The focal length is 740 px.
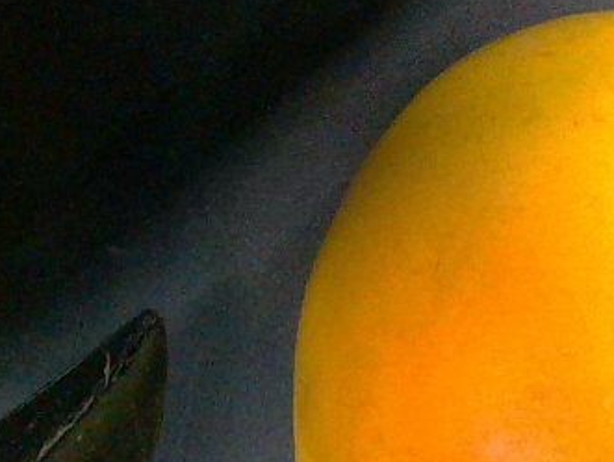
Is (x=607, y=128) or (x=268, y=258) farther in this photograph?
(x=268, y=258)

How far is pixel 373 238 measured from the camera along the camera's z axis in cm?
7.6

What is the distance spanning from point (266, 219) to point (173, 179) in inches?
0.64

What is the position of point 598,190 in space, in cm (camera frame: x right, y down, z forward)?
(2.6, -0.4, 6.3)

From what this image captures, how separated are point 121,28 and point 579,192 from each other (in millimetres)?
81

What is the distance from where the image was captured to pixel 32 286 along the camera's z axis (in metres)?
0.13

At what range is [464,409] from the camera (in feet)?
0.21

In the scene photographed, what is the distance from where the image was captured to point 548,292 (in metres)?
0.06

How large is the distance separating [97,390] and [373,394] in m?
0.03

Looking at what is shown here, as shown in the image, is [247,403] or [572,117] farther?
[247,403]

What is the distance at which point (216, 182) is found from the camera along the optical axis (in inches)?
4.79

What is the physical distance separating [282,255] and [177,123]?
0.03 meters

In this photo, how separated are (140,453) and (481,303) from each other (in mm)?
51

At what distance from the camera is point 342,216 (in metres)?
0.09

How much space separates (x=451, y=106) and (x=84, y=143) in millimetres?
69

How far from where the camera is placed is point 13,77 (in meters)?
0.12

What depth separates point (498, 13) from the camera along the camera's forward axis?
10.9 centimetres

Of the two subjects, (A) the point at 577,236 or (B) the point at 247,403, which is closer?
(A) the point at 577,236

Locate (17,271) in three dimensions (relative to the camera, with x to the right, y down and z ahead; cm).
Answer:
(-4.7, 0.6, 12.9)

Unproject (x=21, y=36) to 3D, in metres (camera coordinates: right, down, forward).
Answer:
(-0.044, -0.031, 0.120)

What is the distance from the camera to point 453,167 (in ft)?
0.23
